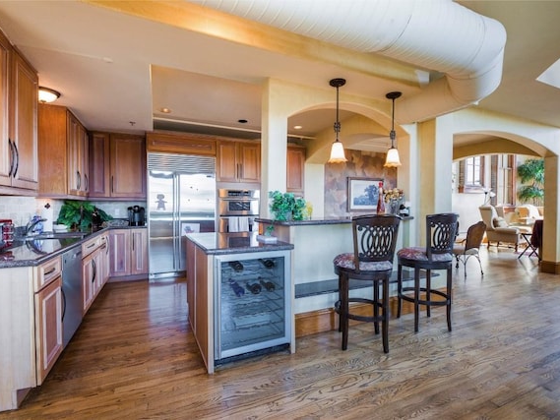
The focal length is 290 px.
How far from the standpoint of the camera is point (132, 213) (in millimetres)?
4966

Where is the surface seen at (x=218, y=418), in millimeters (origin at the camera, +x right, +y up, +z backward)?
(-346, -1188, -1685)

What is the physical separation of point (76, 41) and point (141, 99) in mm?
1173

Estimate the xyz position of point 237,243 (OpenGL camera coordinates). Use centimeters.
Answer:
(-34, -27, -242)

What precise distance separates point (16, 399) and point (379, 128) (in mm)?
4379

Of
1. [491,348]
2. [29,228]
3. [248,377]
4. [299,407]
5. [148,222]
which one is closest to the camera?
[299,407]

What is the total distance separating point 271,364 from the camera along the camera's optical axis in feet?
7.37

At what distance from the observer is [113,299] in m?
3.82

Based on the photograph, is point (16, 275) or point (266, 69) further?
point (266, 69)

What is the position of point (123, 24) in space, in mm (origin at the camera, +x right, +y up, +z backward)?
(-1027, 1222, -1960)

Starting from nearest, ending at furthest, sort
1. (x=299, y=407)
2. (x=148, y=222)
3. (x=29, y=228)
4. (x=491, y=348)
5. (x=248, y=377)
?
(x=299, y=407), (x=248, y=377), (x=491, y=348), (x=29, y=228), (x=148, y=222)

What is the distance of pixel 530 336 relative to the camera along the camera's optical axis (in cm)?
266

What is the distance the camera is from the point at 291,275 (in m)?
2.36

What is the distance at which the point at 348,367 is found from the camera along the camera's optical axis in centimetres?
220

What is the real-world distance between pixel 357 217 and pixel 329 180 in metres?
4.41

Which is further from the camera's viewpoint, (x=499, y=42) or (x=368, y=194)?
(x=368, y=194)

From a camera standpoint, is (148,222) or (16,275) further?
(148,222)

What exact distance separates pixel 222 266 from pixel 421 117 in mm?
2655

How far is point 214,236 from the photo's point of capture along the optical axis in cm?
286

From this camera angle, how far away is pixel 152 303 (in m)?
3.64

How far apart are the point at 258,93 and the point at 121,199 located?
294 cm

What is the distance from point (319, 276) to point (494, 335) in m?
1.69

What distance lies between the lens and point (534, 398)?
71.6 inches
